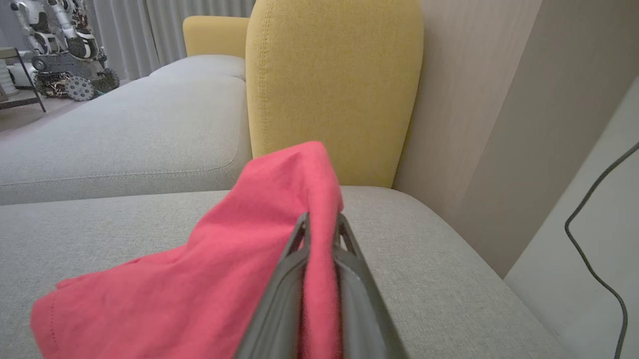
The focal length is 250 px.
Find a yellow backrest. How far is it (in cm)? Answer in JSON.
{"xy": [333, 49], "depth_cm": 37.5}
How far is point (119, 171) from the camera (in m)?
0.46
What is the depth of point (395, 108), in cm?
45.1
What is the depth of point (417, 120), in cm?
48.0
